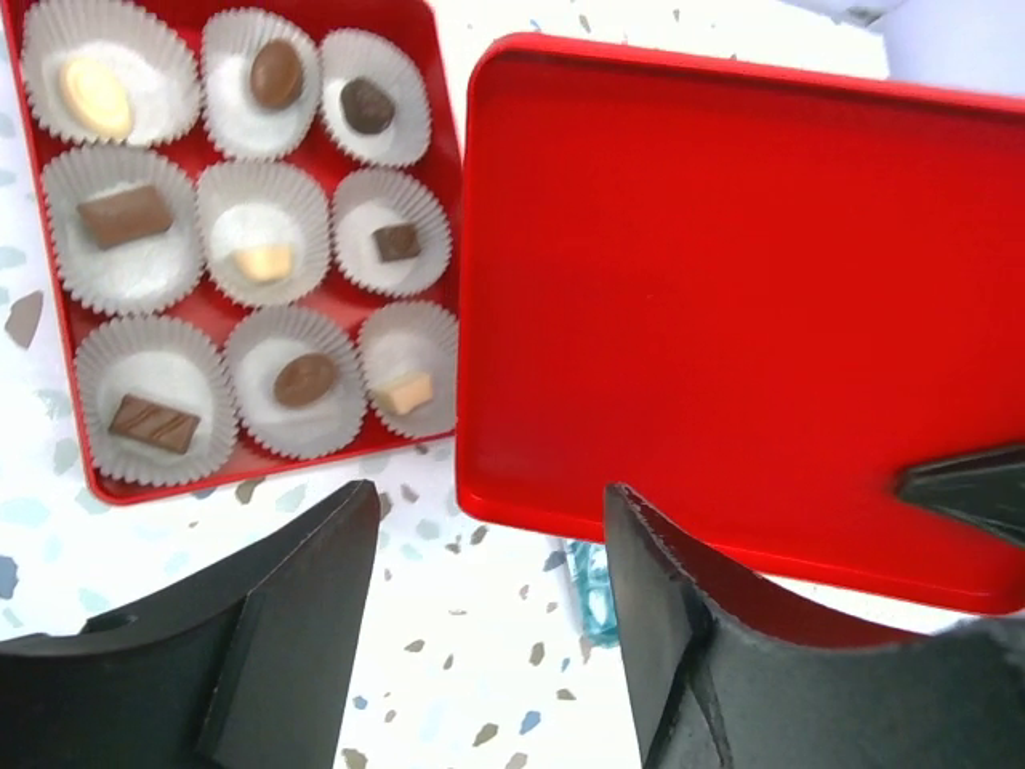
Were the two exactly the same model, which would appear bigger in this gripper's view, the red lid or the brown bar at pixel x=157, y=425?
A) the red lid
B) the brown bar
A
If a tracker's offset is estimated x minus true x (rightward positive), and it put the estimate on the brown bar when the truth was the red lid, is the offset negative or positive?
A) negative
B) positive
A
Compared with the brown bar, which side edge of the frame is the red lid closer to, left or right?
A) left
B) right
B
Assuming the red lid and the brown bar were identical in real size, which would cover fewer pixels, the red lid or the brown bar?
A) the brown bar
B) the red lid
A
